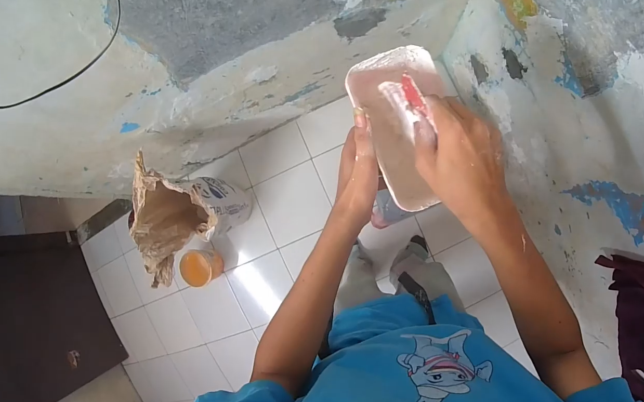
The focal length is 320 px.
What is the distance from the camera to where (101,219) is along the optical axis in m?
1.587

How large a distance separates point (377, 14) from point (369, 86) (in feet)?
1.832

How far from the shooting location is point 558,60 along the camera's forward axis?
574mm

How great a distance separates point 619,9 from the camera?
1.028ft

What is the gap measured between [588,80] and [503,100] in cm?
44.6

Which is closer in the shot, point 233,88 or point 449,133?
point 449,133

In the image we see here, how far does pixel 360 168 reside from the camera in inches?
13.80

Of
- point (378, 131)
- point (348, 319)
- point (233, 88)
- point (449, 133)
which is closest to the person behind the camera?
point (449, 133)

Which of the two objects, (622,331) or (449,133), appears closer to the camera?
(449,133)

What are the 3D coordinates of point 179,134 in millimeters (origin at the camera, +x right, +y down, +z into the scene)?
(-501, -223, 1015)

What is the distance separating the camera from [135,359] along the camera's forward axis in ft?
4.742

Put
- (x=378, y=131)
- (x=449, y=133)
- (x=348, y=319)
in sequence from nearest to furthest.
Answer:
1. (x=449, y=133)
2. (x=378, y=131)
3. (x=348, y=319)

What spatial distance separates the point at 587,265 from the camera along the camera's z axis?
783mm

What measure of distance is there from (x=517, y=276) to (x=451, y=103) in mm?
189

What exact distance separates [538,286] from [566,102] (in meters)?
0.634

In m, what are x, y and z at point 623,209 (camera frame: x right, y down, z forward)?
(0.741, 0.030, 0.533)

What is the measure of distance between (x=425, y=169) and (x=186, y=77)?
69.7cm

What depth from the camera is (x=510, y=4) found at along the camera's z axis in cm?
64.3

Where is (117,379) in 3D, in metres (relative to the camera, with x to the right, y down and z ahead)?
(-1.266, 1.051, 1.400)

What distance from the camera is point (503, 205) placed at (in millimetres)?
267

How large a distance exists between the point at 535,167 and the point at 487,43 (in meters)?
0.463

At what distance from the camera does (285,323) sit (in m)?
0.359

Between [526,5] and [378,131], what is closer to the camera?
[378,131]
